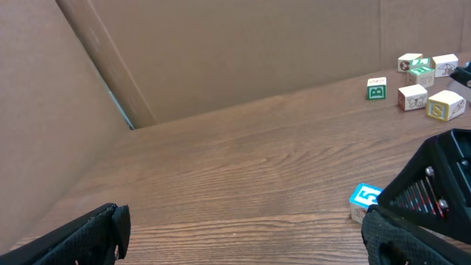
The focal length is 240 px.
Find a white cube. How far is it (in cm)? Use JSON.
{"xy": [413, 94], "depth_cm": 37.0}
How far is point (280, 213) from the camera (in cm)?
30.1
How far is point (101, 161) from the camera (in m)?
0.63
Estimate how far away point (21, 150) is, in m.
0.49
